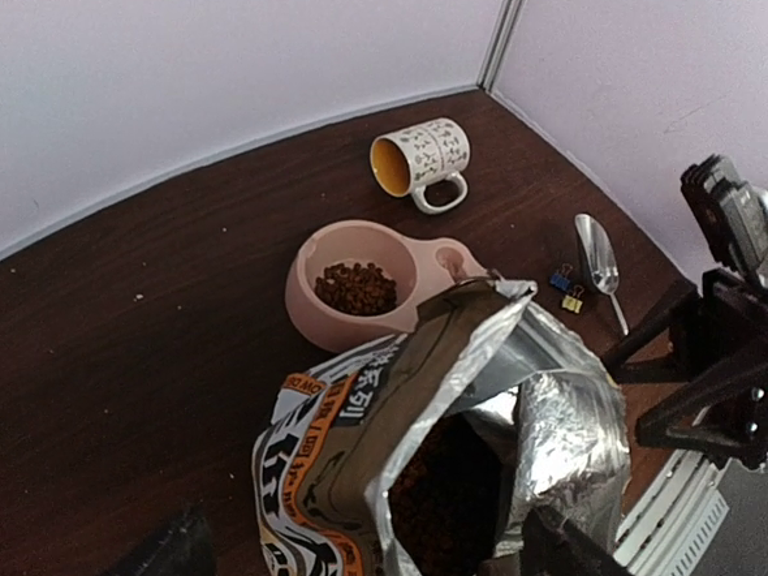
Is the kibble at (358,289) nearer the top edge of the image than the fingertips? Yes.
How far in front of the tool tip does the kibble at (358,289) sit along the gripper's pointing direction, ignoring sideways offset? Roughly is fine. Roughly 39 cm.
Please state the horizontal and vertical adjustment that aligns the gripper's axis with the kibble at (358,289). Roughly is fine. Left: 1 cm, then down: 10 cm.
